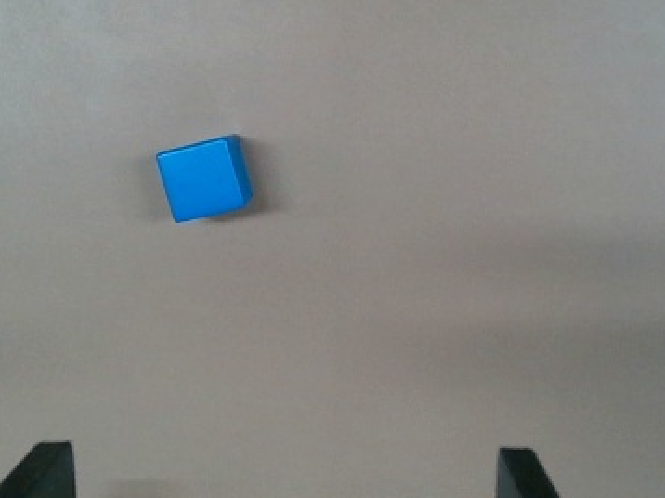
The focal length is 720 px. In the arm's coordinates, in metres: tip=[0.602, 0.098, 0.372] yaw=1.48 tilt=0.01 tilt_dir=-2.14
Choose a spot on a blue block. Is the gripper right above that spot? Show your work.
Blue block: pixel (203, 179)
Where the gripper would land: (328, 228)
Gap right in the image ≈ -0.082 m
Gap up in the image ≈ 0.042 m
Image right, in the arm's axes = (cos(yaw), sin(yaw)) = (cos(1.48), sin(1.48)) = (0.091, 0.996)
Image up, in the arm's axes = (-sin(yaw), cos(yaw)) = (-0.996, 0.091)
Move = gap right × image right + gap up × image up = -0.082 × (0.091, 0.996) + 0.042 × (-0.996, 0.091) = (-0.049, -0.078) m
Goal = tip + move = (0.602, 0.098) + (-0.049, -0.078) = (0.553, 0.020) m
Distance to move = √((-0.049)² + (-0.078)²) = 0.092 m
Lined up (within 0.02 m)? 0.092 ≥ 0.02, so no
